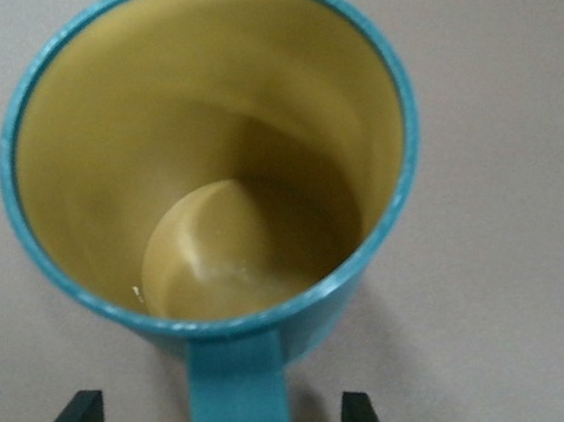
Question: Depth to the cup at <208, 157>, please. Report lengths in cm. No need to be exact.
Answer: 19

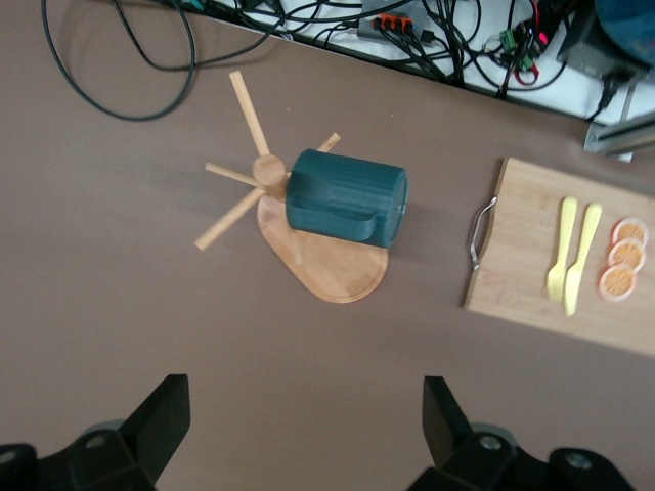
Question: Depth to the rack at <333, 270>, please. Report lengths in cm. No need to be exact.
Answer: 59

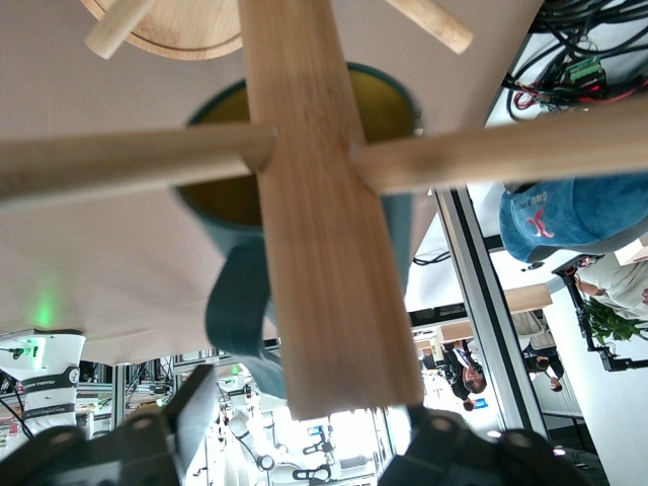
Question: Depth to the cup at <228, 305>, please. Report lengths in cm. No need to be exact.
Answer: 12

